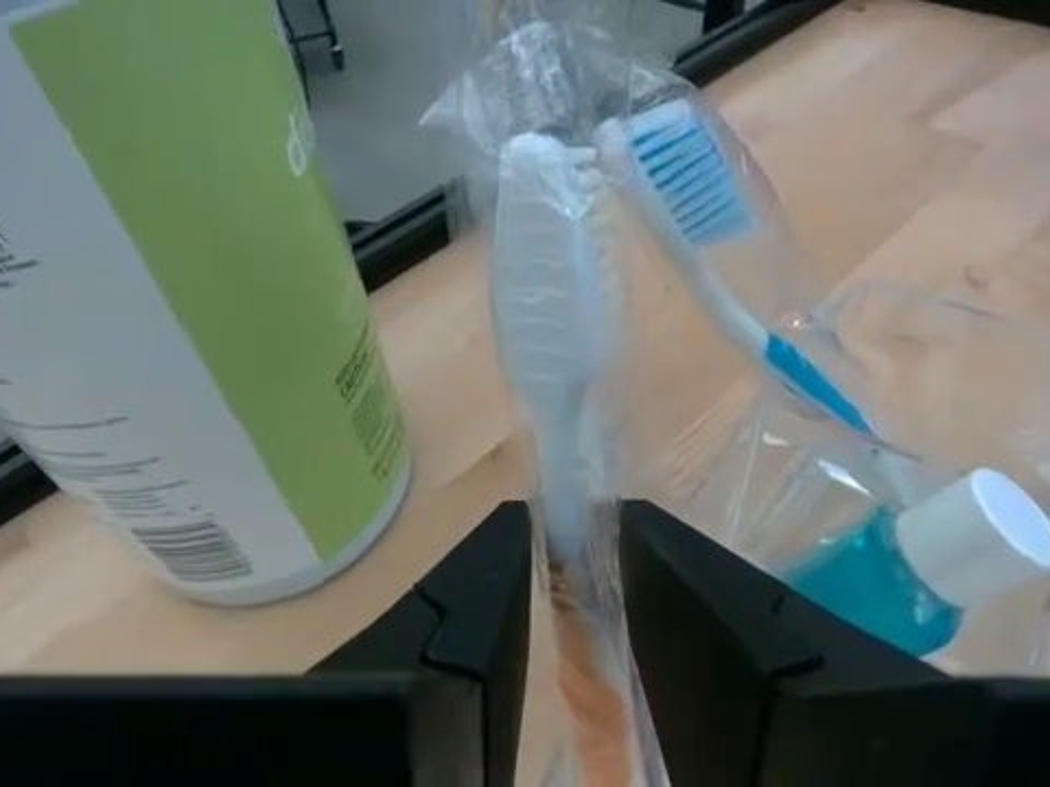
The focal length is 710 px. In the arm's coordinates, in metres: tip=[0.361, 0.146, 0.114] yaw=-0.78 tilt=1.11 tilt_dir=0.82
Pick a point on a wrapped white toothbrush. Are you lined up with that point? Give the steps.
Wrapped white toothbrush: pixel (550, 285)
Spot straight below the gripper: (569, 523)
Offset right in the image ≈ -0.002 m
Offset up in the image ≈ 0.023 m
Image right, in the arm's axes = (cos(yaw), sin(yaw)) = (cos(-0.78), sin(-0.78)) = (0.711, -0.703)
Image up, in the arm's axes = (-sin(yaw), cos(yaw)) = (0.703, 0.711)
Move = offset right × image right + offset up × image up = -0.002 × (0.711, -0.703) + 0.023 × (0.703, 0.711) = (0.015, 0.018) m
Goal = tip + move = (0.361, 0.146) + (0.015, 0.018) = (0.376, 0.164) m
Distance to move = √(0.015² + 0.018²) = 0.023 m
Lined up (within 0.02 m)? 0.023 ≥ 0.02, so no
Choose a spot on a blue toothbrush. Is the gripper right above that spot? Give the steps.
Blue toothbrush: pixel (692, 180)
Spot straight below the gripper: (569, 523)
Offset right in the image ≈ 0.023 m
Offset up in the image ≈ 0.047 m
Image right, in the arm's axes = (cos(yaw), sin(yaw)) = (cos(-0.78), sin(-0.78)) = (0.711, -0.703)
Image up, in the arm's axes = (-sin(yaw), cos(yaw)) = (0.703, 0.711)
Move = offset right × image right + offset up × image up = 0.023 × (0.711, -0.703) + 0.047 × (0.703, 0.711) = (0.049, 0.017) m
Goal = tip + move = (0.361, 0.146) + (0.049, 0.017) = (0.410, 0.163) m
Distance to move = √(0.049² + 0.017²) = 0.052 m
Lined up (within 0.02 m)? 0.052 ≥ 0.02, so no
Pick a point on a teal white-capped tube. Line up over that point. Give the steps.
Teal white-capped tube: pixel (937, 545)
Spot straight below the gripper: (569, 523)
Offset right in the image ≈ 0.076 m
Offset up in the image ≈ 0.016 m (measured parallel to the ground, though from here the point appears below the landing spot)
Image right, in the arm's axes = (cos(yaw), sin(yaw)) = (cos(-0.78), sin(-0.78)) = (0.711, -0.703)
Image up, in the arm's axes = (-sin(yaw), cos(yaw)) = (0.703, 0.711)
Move = offset right × image right + offset up × image up = 0.076 × (0.711, -0.703) + 0.016 × (0.703, 0.711) = (0.065, -0.042) m
Goal = tip + move = (0.361, 0.146) + (0.065, -0.042) = (0.426, 0.104) m
Distance to move = √(0.065² + (-0.042)²) = 0.077 m
Lined up before moving (within 0.02 m)? 0.077 ≥ 0.02, so no
